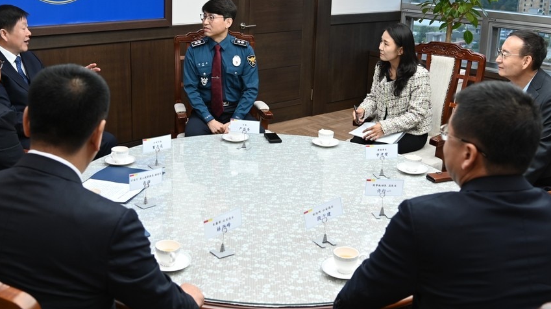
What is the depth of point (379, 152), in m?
2.734
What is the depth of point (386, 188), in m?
2.301
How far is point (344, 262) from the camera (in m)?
1.860
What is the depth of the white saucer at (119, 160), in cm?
273.8
